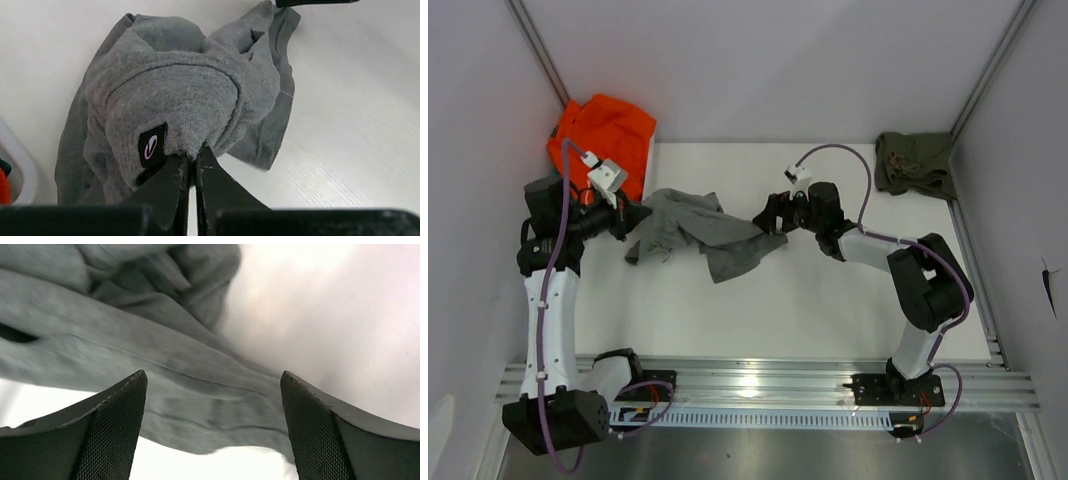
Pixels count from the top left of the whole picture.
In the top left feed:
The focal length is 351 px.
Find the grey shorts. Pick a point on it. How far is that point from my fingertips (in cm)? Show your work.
Where the fingertips would meet: at (189, 154), depth: about 14.9 cm
Grey shorts: at (175, 88), depth: about 16.1 cm
Ahead = object depth - fingertip depth = 16.1 - 14.9 = 1.2 cm
Right of the fingertips: about -0.7 cm
Down from the fingertips: about -2.8 cm
Straight-line distance = sqrt(ahead^2 + right^2 + down^2) = sqrt(1.2^2 + (-0.7)^2 + (-2.8)^2) = 3.1 cm
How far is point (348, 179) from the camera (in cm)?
42.8
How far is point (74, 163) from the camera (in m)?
0.39
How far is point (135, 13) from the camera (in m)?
0.50
